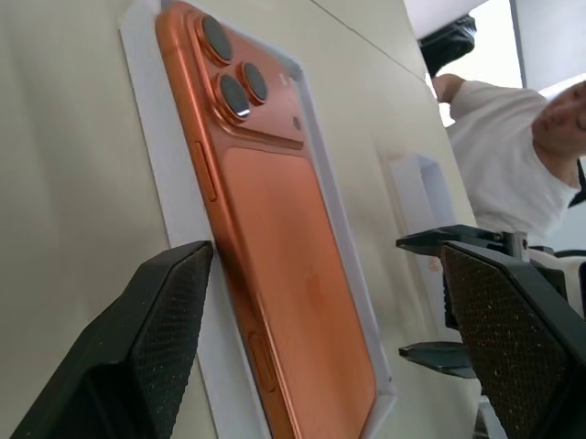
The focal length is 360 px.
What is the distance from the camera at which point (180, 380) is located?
0.074 meters

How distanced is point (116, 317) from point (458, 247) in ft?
0.267

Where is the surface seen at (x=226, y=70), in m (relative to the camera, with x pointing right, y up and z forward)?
(-0.022, 0.049, 0.117)

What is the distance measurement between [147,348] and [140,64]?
0.343 feet

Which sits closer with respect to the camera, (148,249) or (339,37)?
(148,249)

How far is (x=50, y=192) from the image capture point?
0.307 feet

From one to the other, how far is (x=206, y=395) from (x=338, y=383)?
0.161 ft

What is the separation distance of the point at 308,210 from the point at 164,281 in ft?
0.281

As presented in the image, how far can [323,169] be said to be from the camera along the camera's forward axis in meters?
0.212

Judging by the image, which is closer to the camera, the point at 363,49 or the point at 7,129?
the point at 7,129

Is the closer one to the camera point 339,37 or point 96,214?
point 96,214

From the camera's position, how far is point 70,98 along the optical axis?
105 mm

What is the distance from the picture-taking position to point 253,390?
4.89 inches

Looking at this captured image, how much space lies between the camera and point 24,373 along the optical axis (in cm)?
8.0

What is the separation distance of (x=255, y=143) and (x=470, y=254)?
0.255 ft

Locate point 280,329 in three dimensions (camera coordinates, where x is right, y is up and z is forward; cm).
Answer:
(-0.4, -3.4, 11.1)

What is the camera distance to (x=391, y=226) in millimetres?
305

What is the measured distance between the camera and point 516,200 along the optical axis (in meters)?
0.914

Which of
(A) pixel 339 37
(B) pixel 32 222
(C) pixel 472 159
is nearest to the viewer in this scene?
(B) pixel 32 222

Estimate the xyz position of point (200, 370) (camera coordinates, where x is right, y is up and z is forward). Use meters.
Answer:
(-0.029, -0.046, 0.110)

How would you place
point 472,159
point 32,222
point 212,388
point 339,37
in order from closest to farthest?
1. point 32,222
2. point 212,388
3. point 339,37
4. point 472,159

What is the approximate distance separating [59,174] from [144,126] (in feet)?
0.111

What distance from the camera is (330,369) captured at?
0.130 meters
